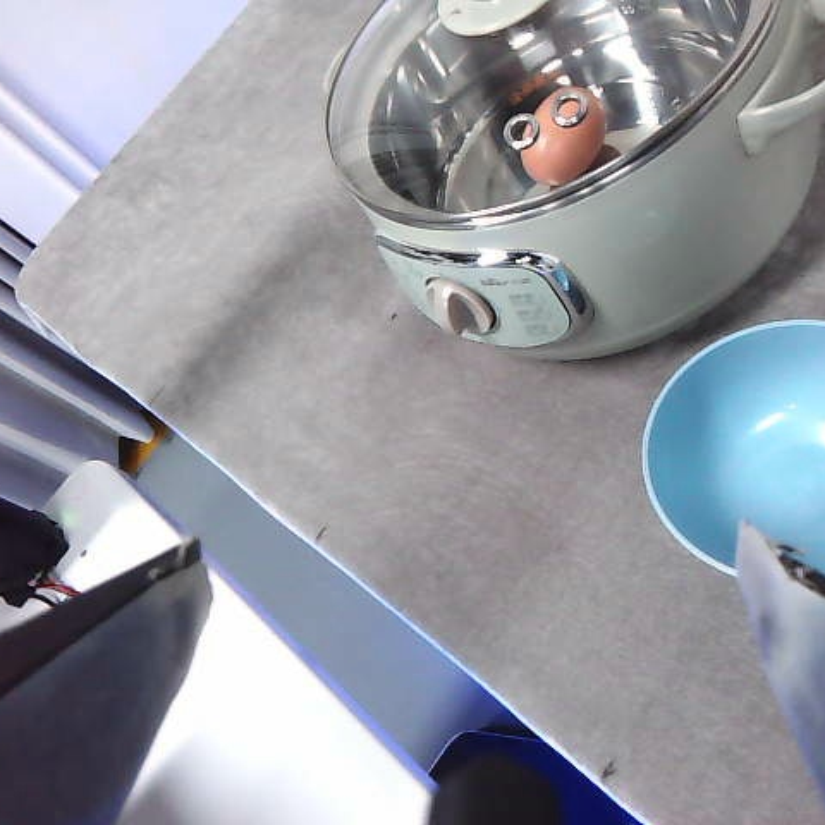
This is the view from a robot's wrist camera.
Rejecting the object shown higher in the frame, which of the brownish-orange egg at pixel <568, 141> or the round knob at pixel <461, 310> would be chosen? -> The round knob.
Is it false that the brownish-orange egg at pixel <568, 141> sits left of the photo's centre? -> Yes.
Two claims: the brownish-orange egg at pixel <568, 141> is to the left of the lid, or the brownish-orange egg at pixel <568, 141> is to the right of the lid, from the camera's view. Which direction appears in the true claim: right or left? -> Right.
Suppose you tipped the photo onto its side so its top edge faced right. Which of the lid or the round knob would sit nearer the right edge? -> The lid.
